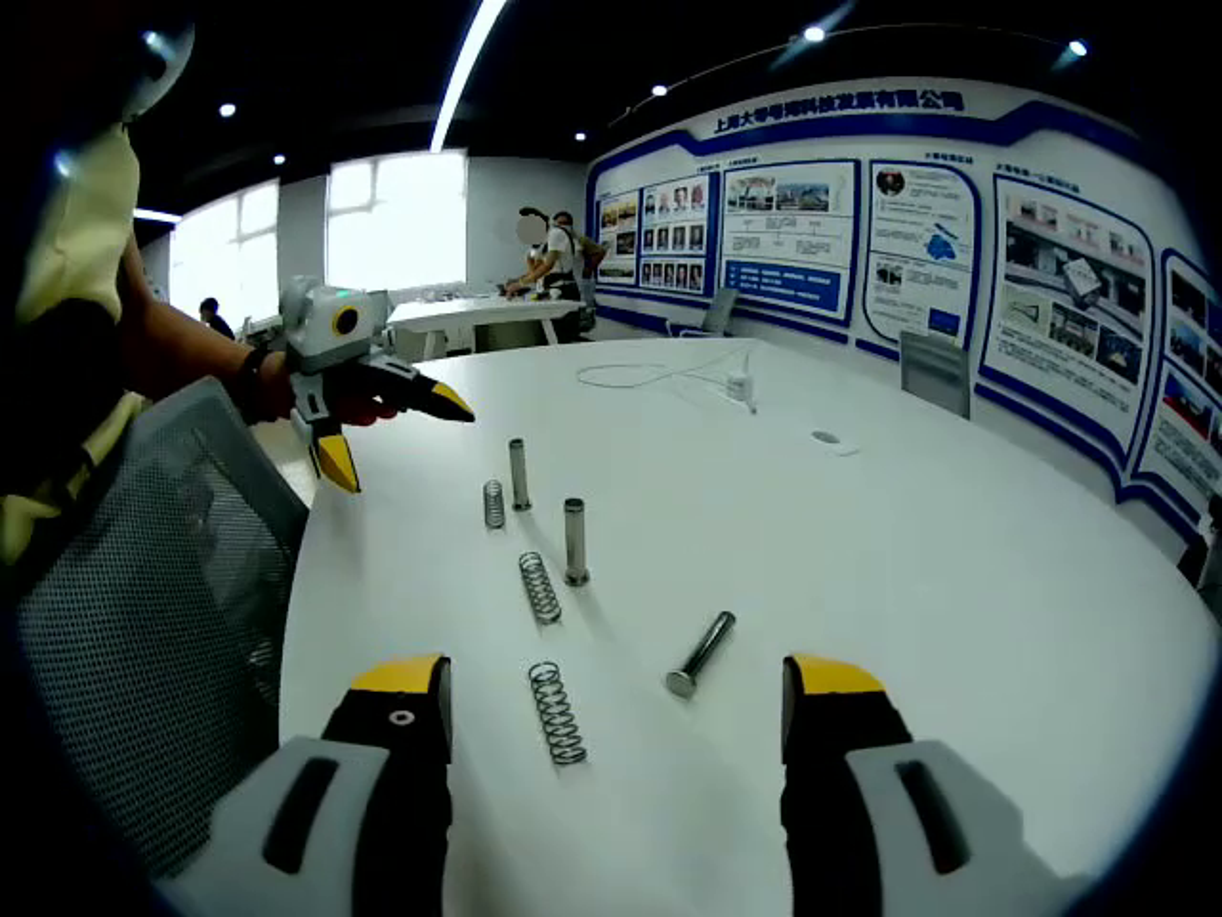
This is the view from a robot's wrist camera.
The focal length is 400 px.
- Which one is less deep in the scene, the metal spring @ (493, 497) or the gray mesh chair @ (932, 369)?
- The metal spring, I think.
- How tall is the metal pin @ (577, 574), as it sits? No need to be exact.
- Its top is 57 mm up.
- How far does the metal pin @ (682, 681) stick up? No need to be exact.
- It stands 16 mm high.
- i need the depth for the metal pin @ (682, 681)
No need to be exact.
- Around 173 mm.
